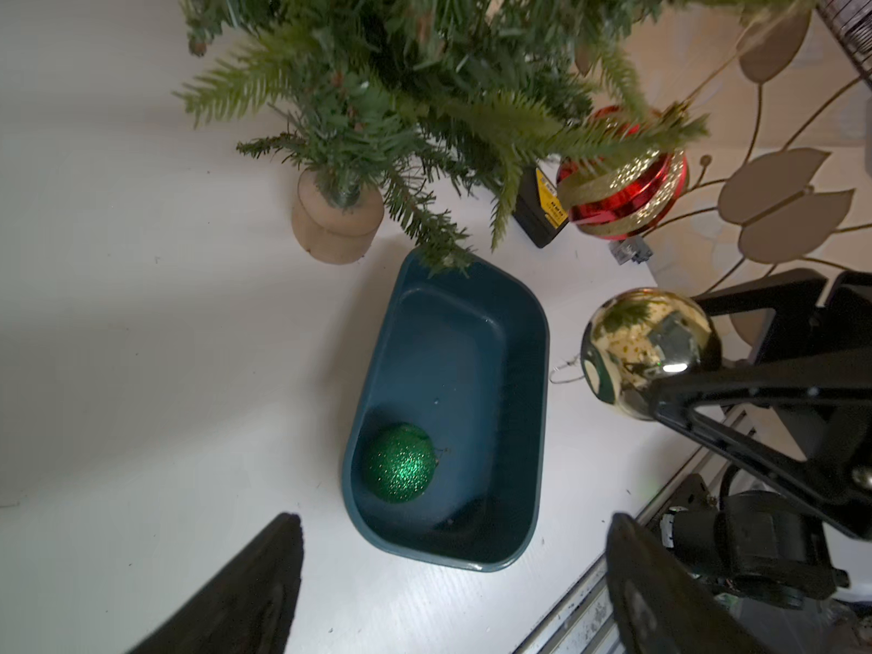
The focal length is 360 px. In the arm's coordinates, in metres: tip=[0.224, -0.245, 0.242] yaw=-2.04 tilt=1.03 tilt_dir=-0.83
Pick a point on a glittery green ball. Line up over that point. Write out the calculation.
Glittery green ball: pixel (400, 461)
Spot straight below the gripper: (302, 527)
Offset right in the image ≈ 0.053 m
Offset up in the image ≈ 0.040 m
Image right, in the arm's axes = (cos(yaw), sin(yaw)) = (cos(-2.04), sin(-2.04)) = (-0.452, -0.892)
Image up, in the arm's axes = (-sin(yaw), cos(yaw)) = (0.892, -0.452)
Move = offset right × image right + offset up × image up = 0.053 × (-0.452, -0.892) + 0.040 × (0.892, -0.452) = (0.012, -0.065) m
Goal = tip + move = (0.224, -0.245) + (0.012, -0.065) = (0.236, -0.310) m
Length of the move = √(0.012² + (-0.065)²) = 0.066 m
Lined up already (within 0.02 m)? 0.066 ≥ 0.02, so no
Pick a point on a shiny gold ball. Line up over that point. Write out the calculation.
Shiny gold ball: pixel (651, 337)
Spot straight below the gripper: (302, 527)
Offset right in the image ≈ 0.095 m
Offset up in the image ≈ 0.071 m
Image right, in the arm's axes = (cos(yaw), sin(yaw)) = (cos(-2.04), sin(-2.04)) = (-0.452, -0.892)
Image up, in the arm's axes = (-sin(yaw), cos(yaw)) = (0.892, -0.452)
Move = offset right × image right + offset up × image up = 0.095 × (-0.452, -0.892) + 0.071 × (0.892, -0.452) = (0.020, -0.117) m
Goal = tip + move = (0.224, -0.245) + (0.020, -0.117) = (0.244, -0.362) m
Length of the move = √(0.020² + (-0.117)²) = 0.119 m
Lined up already (within 0.02 m)? 0.119 ≥ 0.02, so no
